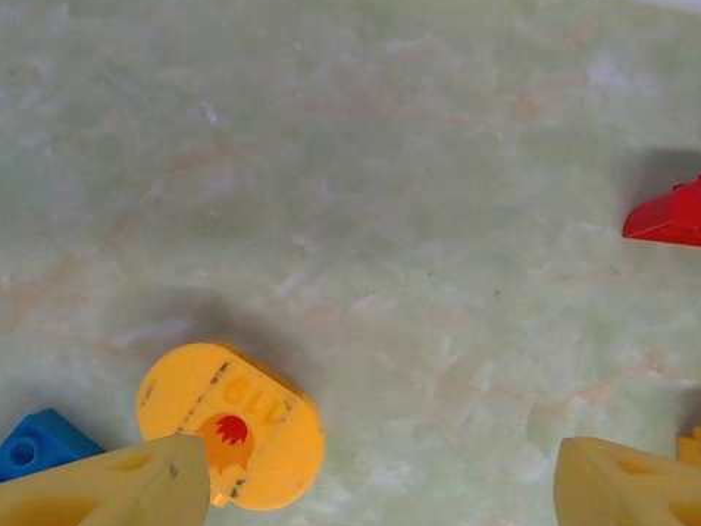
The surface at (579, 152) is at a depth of 24.3 centimetres.
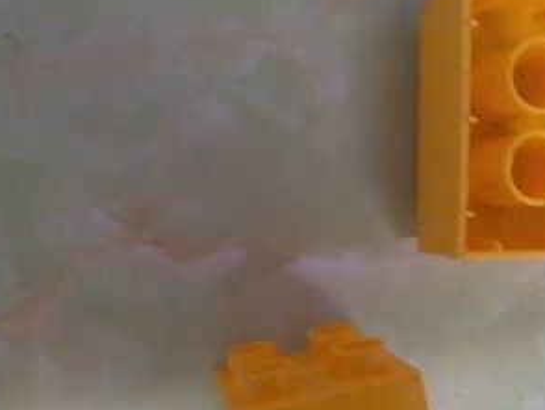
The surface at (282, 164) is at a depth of 14.4 centimetres.
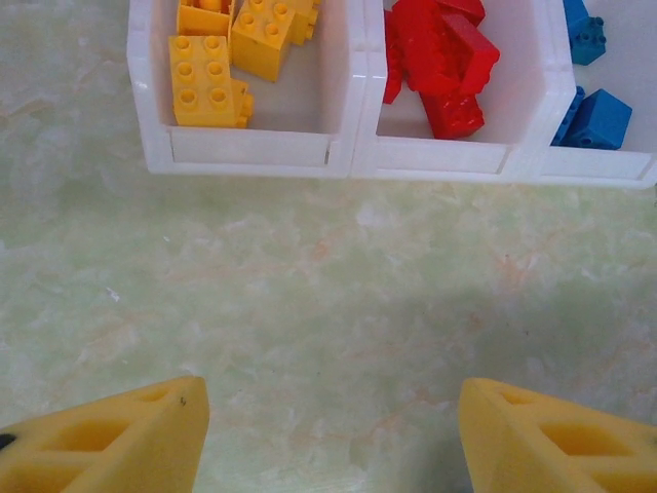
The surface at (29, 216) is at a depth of 24.1 centimetres.
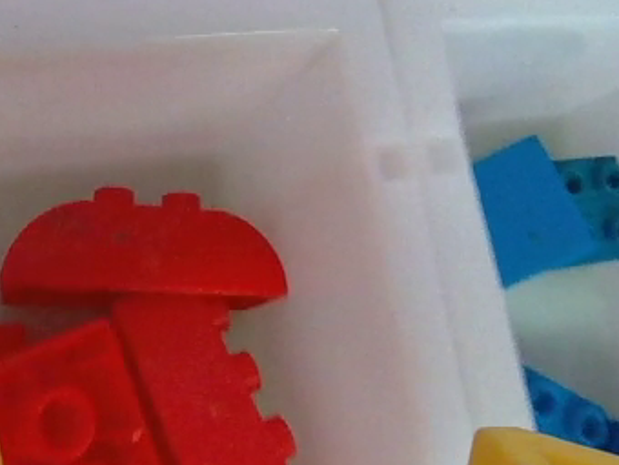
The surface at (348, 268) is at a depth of 14.2 centimetres.
